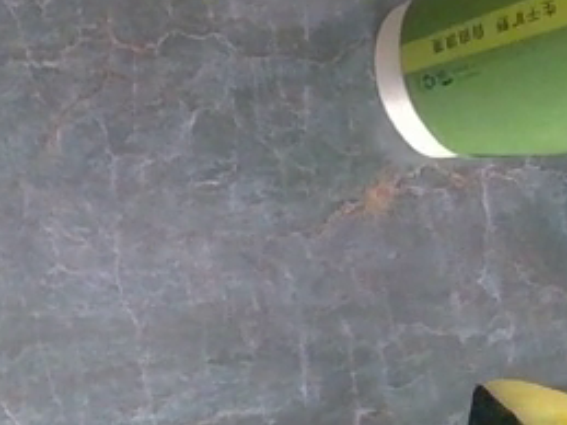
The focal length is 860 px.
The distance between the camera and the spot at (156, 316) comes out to 24.0 centimeters.
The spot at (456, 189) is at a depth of 33.4 centimeters.
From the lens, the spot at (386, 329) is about 30.1 centimeters away.
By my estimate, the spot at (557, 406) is 8.9 centimeters from the camera.
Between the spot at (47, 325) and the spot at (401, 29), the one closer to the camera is the spot at (47, 325).
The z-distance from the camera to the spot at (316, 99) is 29.0 centimeters.
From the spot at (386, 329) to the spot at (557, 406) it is 21.3 centimeters.
